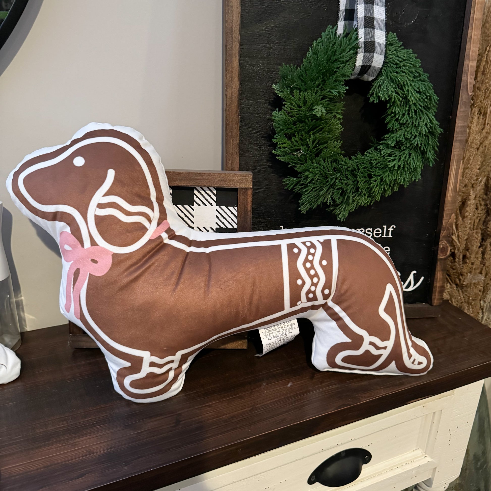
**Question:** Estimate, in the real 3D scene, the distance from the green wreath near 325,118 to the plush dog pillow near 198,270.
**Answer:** around 24.6cm

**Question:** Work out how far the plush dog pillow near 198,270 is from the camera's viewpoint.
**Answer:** around 65.1cm

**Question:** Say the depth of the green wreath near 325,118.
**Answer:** around 72.0cm

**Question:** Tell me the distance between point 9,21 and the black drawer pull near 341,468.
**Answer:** around 67.0cm

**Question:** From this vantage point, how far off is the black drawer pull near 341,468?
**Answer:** around 73.6cm

